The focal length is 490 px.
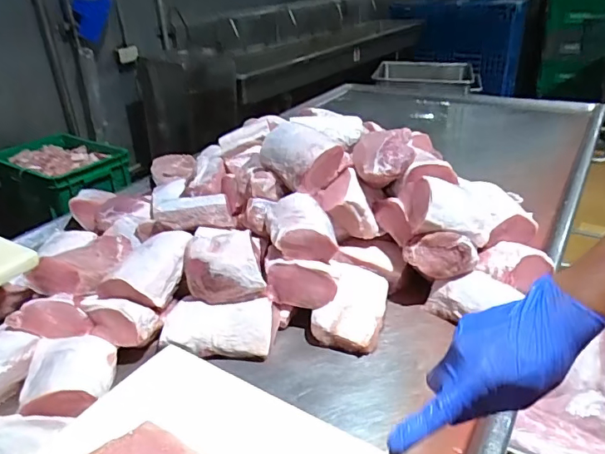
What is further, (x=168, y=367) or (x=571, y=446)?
(x=571, y=446)

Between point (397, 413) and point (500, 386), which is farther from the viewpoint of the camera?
point (397, 413)

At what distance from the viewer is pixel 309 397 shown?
740 millimetres

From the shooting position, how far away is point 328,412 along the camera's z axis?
2.366 feet

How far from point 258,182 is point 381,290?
0.32 metres

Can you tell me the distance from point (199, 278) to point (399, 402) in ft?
1.25

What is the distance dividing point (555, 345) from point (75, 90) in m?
2.38

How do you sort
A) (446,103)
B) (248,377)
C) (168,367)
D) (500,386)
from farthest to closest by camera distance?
1. (446,103)
2. (248,377)
3. (168,367)
4. (500,386)

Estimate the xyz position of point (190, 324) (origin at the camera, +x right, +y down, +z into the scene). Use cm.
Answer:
(-18.8, 16.4, 82.7)

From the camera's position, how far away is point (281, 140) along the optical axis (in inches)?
38.55

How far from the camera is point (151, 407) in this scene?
1.726 feet

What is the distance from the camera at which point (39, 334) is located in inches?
31.85

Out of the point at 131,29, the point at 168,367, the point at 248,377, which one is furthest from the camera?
the point at 131,29

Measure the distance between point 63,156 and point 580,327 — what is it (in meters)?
2.07

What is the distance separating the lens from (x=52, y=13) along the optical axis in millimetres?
2112

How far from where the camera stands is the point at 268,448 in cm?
47.3

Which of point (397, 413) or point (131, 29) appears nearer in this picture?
point (397, 413)

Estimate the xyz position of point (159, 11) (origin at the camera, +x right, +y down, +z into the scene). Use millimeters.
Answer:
(-722, -1086, 2478)

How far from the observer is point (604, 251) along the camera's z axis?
394mm

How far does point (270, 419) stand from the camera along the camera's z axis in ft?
1.63

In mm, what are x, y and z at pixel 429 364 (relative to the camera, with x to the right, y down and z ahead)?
(201, 218, 782)

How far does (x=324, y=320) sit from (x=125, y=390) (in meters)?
0.37

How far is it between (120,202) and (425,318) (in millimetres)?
715
